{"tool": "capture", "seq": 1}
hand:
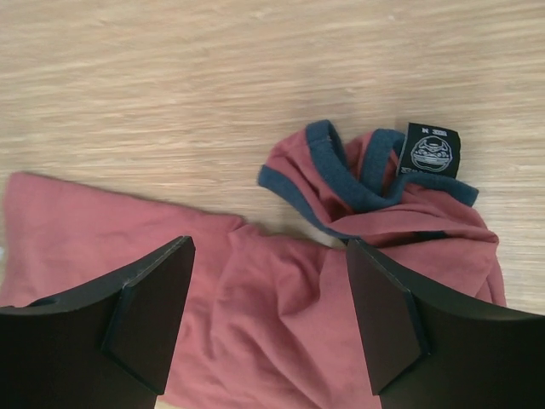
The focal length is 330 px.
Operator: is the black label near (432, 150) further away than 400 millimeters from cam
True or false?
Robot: False.
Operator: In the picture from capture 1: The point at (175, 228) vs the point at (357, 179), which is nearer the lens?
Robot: The point at (357, 179).
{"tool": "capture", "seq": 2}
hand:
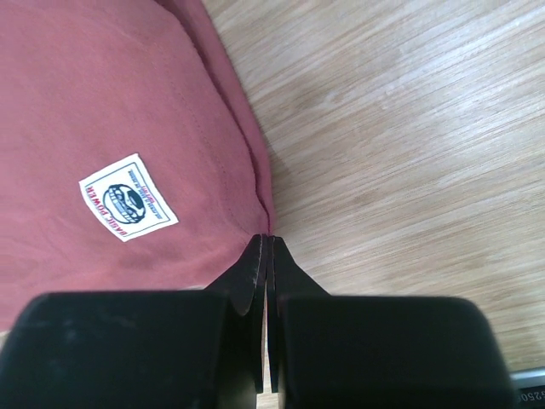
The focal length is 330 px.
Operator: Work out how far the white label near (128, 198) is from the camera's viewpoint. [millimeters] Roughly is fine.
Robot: 168 millimeters.
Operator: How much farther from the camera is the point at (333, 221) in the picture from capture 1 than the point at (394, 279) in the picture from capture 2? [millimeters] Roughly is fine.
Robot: 66 millimeters.
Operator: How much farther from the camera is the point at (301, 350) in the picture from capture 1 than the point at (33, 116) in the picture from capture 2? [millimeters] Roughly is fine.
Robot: 77 millimeters.
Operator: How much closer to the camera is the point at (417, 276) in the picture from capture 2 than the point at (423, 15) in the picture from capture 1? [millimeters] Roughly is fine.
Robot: 71 millimeters.
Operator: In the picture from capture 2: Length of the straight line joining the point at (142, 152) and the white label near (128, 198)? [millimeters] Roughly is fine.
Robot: 27 millimeters.
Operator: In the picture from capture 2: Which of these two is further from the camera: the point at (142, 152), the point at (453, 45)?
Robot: The point at (142, 152).
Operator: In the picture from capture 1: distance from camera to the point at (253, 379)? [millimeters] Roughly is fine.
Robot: 254 millimeters.
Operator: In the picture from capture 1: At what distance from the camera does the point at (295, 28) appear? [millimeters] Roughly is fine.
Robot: 260 millimeters.
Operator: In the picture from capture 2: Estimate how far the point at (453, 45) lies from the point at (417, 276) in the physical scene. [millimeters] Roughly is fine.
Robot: 102 millimeters.
